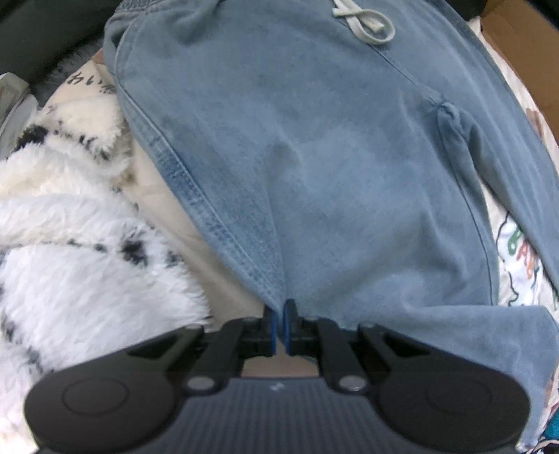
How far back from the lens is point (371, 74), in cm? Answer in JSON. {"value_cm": 19.8}
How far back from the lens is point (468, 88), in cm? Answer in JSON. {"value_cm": 21.6}
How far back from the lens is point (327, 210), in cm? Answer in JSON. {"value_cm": 18.1}
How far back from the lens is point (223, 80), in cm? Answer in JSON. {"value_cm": 17.6}
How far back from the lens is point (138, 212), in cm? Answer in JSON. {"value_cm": 13.9}
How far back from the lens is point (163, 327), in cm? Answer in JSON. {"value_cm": 10.5}
